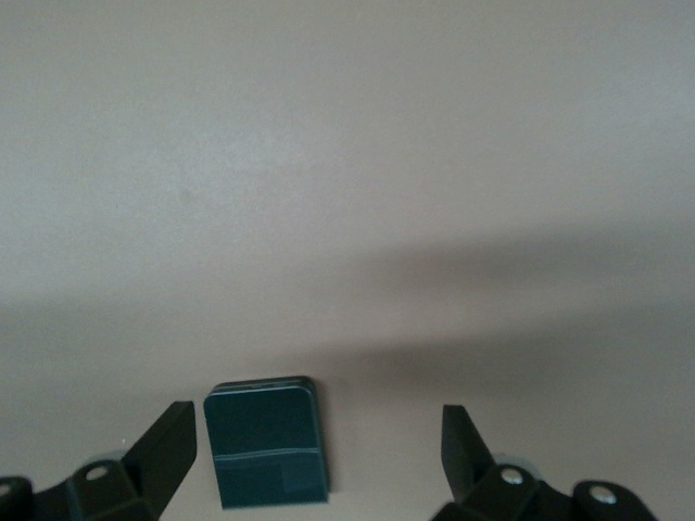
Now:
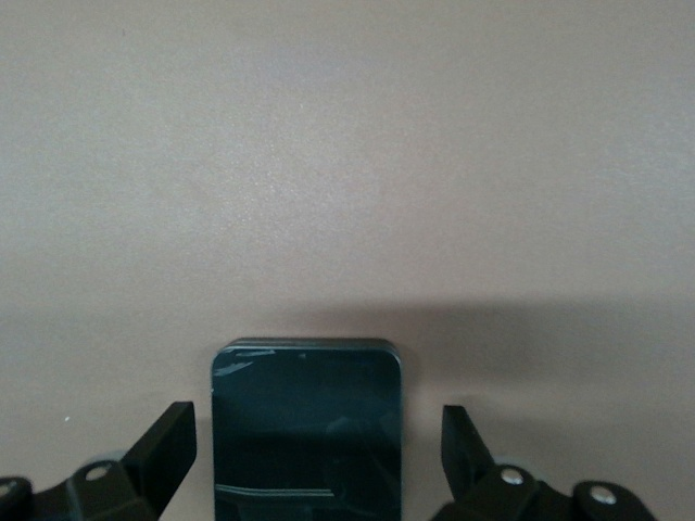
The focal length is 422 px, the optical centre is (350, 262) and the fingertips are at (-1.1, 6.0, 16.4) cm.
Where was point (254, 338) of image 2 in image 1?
[237, 382]
